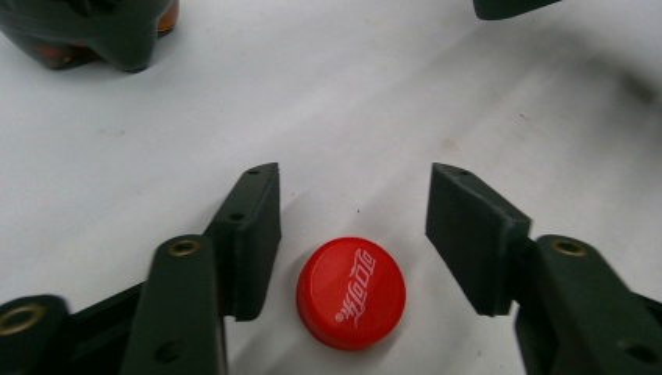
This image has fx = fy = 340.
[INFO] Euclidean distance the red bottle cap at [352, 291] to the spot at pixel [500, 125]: 0.109 metres.
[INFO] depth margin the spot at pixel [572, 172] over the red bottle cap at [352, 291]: 0.054 metres.
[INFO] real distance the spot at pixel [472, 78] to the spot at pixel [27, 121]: 0.182 metres.
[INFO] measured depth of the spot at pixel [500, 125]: 0.154 metres.
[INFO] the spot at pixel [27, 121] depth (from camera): 0.112 metres.
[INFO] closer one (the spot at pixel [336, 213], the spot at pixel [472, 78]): The spot at pixel [336, 213].
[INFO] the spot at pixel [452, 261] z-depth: 0.089 metres.
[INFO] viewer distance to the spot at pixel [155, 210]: 0.106 metres.
